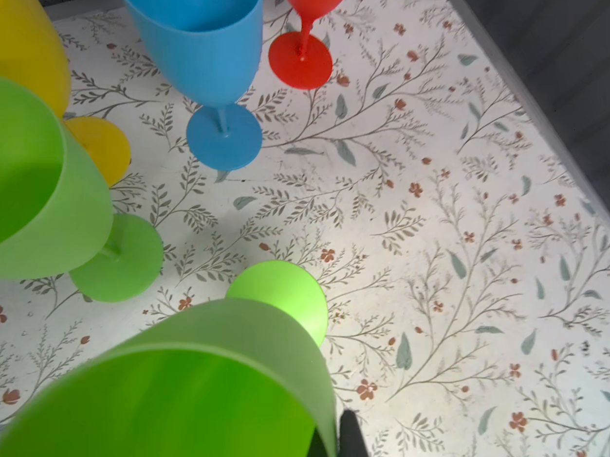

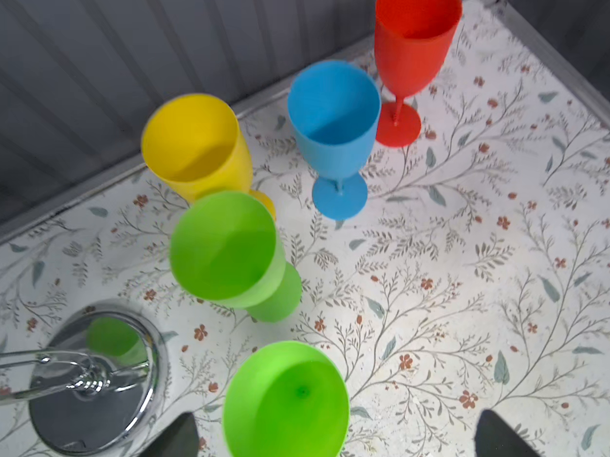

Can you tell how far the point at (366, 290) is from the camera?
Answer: 15 inches.
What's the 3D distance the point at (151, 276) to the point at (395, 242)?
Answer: 12 inches.
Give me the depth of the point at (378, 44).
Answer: 13 inches.
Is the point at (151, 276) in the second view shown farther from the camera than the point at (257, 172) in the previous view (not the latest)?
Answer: Yes.
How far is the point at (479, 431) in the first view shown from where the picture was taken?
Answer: 12 inches.
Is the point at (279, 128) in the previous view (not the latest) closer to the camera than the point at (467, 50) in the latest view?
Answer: Yes.
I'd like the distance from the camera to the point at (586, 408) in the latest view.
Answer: 13 inches.
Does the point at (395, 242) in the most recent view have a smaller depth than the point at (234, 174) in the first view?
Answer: No.
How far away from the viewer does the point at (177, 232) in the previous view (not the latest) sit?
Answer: 13 inches.
